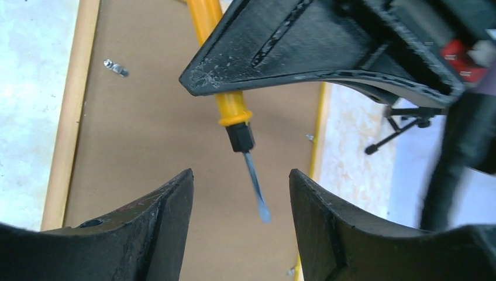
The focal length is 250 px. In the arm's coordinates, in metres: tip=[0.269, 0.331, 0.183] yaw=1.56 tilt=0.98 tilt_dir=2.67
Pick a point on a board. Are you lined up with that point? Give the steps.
Board: at (152, 128)
Spot straight below the gripper: (165, 156)
Offset right in the picture ≈ -0.013 m
Offset up in the picture ≈ 0.031 m
Picture right, in the arm's axes = (cos(yaw), sin(yaw)) = (cos(1.56), sin(1.56)) = (0.011, 1.000)
Picture up, in the arm's axes = (-sin(yaw), cos(yaw)) = (-1.000, 0.011)
Move = offset right * picture right + offset up * picture up = -0.013 * (0.011, 1.000) + 0.031 * (-1.000, 0.011) = (-0.031, -0.013) m
Goal = tip + move = (0.269, 0.331) + (-0.031, -0.013) = (0.238, 0.318) m
Length of the move = sqrt((-0.031)^2 + (-0.013)^2) = 0.034 m
Lined up (within 0.02 m)? 0.034 >= 0.02, so no
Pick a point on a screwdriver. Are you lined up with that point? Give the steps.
Screwdriver: at (233, 106)
Spot straight below the gripper: (165, 156)
Offset right in the picture ≈ -0.014 m (as if seen from straight overhead; perspective puts the point's pixel right of the landing spot)
Offset up in the picture ≈ 0.040 m
Picture right, in the arm's axes = (cos(yaw), sin(yaw)) = (cos(1.56), sin(1.56)) = (0.011, 1.000)
Picture up, in the arm's axes = (-sin(yaw), cos(yaw)) = (-1.000, 0.011)
Move = offset right * picture right + offset up * picture up = -0.014 * (0.011, 1.000) + 0.040 * (-1.000, 0.011) = (-0.040, -0.014) m
Goal = tip + move = (0.269, 0.331) + (-0.040, -0.014) = (0.229, 0.317) m
Length of the move = sqrt((-0.040)^2 + (-0.014)^2) = 0.042 m
Lined up (within 0.02 m)? 0.042 >= 0.02, so no
